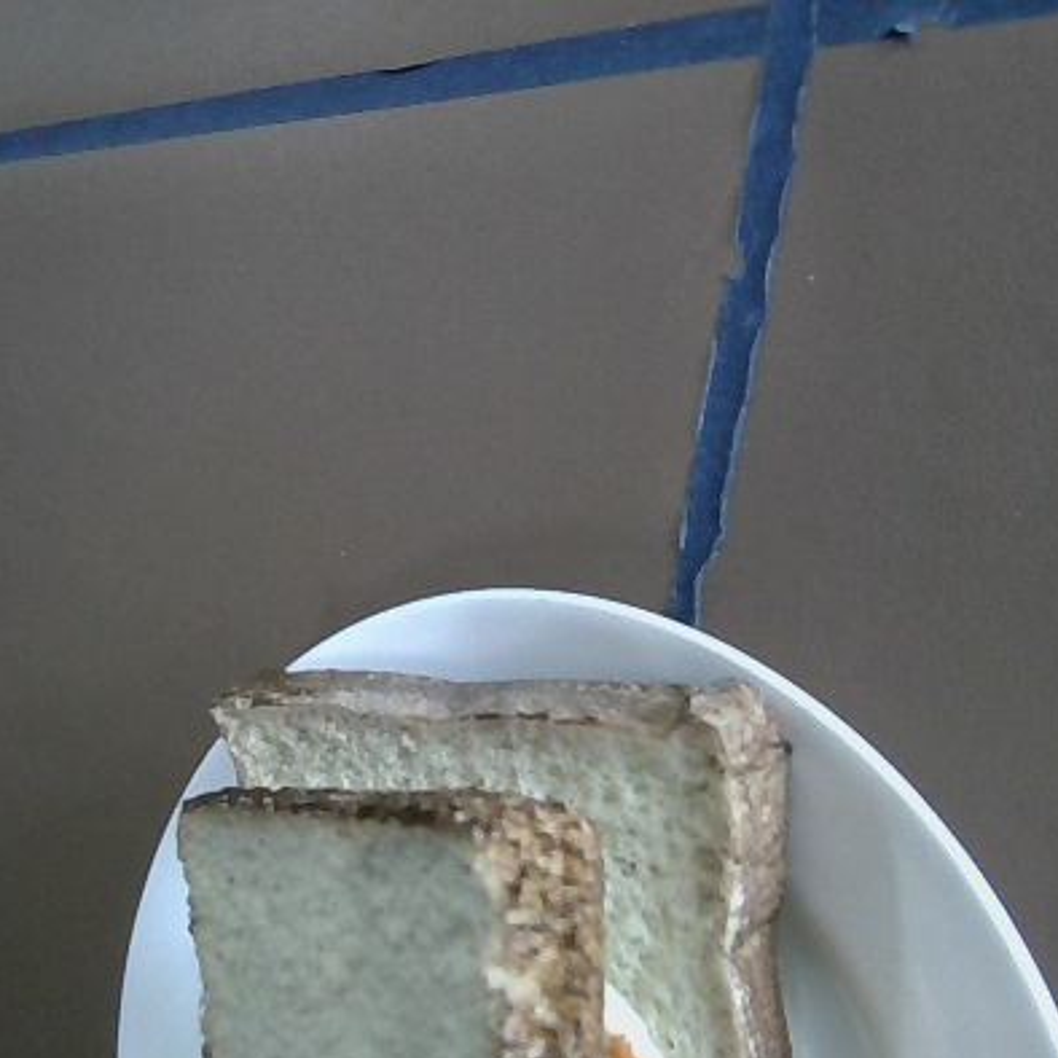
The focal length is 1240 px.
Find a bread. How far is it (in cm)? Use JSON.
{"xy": [396, 946], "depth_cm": 15.3}
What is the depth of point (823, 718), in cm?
18.4
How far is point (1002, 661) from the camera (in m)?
0.202
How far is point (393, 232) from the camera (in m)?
0.291
